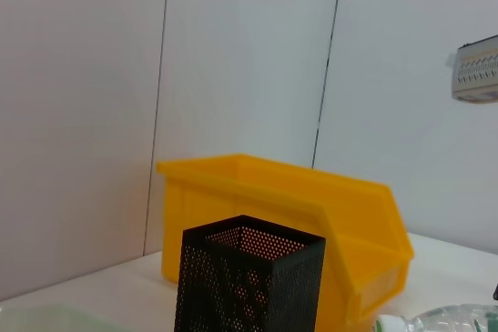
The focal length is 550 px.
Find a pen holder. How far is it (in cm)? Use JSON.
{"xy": [249, 310], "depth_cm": 33.3}
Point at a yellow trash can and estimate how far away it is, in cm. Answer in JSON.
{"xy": [309, 210], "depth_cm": 43.4}
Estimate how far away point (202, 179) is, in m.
0.49
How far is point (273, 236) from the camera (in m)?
0.40
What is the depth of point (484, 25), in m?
0.77
